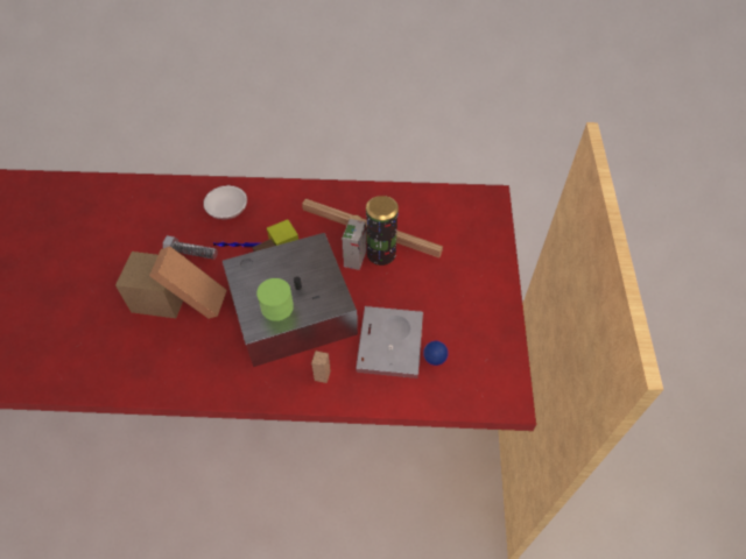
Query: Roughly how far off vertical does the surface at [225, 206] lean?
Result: 89 deg
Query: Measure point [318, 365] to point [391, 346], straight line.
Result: 5.1 inches
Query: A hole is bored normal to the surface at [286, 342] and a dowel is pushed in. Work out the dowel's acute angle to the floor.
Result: 0 deg
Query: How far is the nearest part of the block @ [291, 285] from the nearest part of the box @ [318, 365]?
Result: 1.5 inches
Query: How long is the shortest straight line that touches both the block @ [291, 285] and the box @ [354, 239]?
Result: 0.9 inches
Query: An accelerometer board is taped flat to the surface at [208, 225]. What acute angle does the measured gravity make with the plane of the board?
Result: 90 deg
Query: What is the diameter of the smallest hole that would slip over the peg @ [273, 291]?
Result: 2.0 inches
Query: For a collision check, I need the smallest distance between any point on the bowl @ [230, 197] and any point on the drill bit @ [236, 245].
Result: 1.9 inches
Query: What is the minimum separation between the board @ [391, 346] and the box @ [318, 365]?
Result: 1.6 inches
